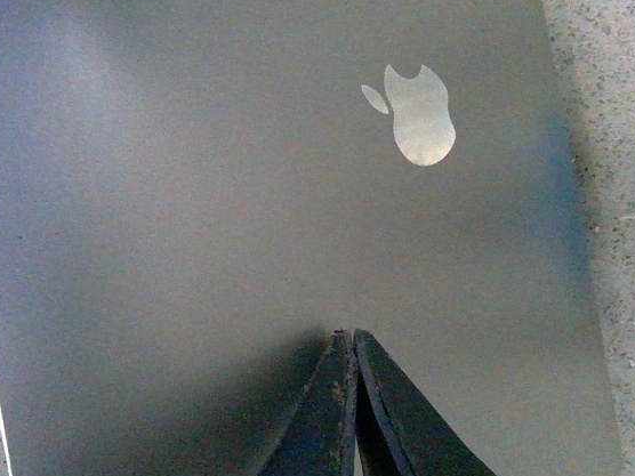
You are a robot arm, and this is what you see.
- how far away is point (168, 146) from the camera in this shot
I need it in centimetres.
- 8.7 cm.
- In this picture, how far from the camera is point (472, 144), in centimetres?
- 15.6 cm.
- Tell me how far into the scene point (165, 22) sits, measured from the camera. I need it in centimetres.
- 8.8 cm.
